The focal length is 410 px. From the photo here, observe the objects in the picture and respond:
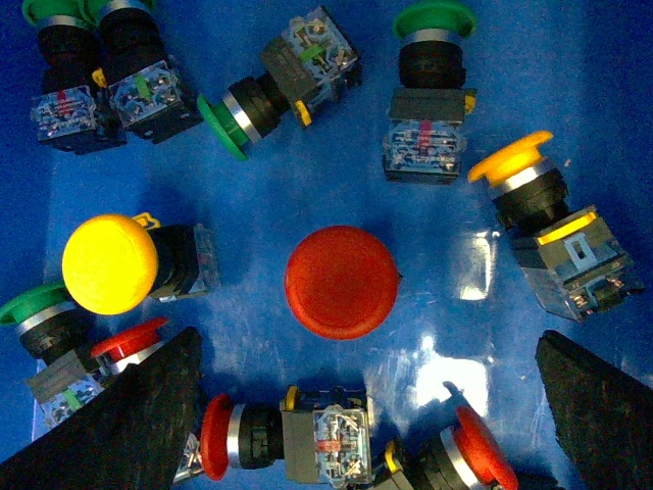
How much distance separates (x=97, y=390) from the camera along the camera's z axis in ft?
0.656

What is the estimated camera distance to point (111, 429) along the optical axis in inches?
2.56

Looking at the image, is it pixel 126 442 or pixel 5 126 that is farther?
pixel 5 126

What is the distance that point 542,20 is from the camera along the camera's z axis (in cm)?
20.0

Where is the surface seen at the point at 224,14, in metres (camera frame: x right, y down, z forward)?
(-0.057, -0.133, 0.227)

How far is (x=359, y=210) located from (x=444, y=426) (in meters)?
0.114

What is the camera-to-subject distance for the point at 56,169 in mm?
242

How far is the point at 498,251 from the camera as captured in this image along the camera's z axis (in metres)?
0.198

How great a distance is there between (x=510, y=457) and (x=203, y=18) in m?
0.281

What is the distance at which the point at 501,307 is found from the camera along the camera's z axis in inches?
7.70

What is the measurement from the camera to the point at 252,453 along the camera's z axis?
18.5 cm

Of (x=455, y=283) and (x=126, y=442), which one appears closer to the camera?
(x=126, y=442)

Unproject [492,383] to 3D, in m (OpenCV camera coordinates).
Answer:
(0.079, 0.063, 0.193)

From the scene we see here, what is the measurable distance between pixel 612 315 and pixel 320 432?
145 millimetres

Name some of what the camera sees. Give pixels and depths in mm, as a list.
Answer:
- bin floor (571, 93): 196 mm
- central button (340, 281): 136 mm

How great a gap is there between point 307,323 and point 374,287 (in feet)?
0.085

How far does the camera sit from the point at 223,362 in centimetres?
21.7
